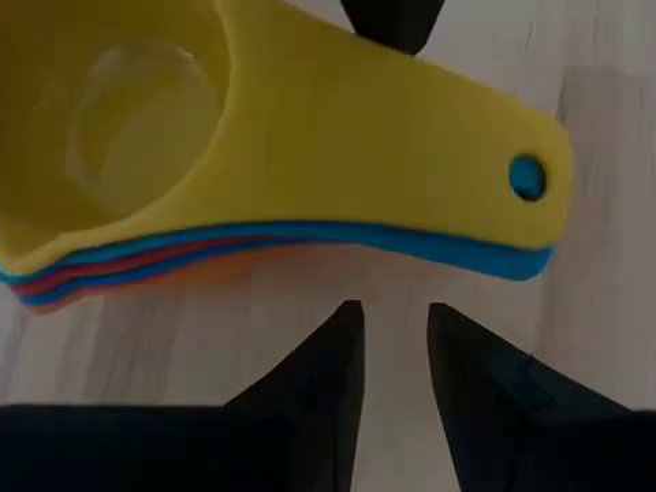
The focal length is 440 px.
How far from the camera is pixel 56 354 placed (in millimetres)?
147

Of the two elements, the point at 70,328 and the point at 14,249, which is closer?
the point at 14,249

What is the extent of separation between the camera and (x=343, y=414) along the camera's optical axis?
0.066 meters

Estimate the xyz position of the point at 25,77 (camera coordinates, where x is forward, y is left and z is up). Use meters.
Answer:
(0.105, 0.068, 0.038)

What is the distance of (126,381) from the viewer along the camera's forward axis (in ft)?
0.474

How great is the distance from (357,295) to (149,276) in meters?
0.068

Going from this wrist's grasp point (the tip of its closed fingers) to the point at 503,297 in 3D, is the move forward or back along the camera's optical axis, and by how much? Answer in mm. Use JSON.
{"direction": "forward", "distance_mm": 31}

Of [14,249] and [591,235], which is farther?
[591,235]

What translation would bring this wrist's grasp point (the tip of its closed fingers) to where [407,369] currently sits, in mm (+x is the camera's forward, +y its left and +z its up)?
(30, -6, -19)

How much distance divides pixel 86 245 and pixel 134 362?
0.246 feet

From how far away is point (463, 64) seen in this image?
0.493 feet

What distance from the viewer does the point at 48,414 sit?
3.6 cm

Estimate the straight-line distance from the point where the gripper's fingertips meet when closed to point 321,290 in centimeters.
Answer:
4.2

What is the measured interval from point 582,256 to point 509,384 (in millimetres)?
95

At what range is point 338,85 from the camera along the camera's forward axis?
82mm

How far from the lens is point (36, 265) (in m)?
0.085

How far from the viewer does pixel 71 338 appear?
0.148 metres

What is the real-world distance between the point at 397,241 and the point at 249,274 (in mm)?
73

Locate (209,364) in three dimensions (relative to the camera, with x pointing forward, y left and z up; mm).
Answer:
(143, 37, -38)

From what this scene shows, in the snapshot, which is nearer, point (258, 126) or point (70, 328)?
point (258, 126)

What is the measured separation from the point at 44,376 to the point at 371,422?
10.5 cm

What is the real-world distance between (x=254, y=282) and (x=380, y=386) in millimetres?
52

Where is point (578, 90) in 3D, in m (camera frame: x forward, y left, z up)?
(0.146, -0.087, 0.054)

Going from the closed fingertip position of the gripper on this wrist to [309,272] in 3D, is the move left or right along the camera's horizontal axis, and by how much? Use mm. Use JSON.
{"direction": "left", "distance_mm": 25}

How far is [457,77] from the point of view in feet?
0.282
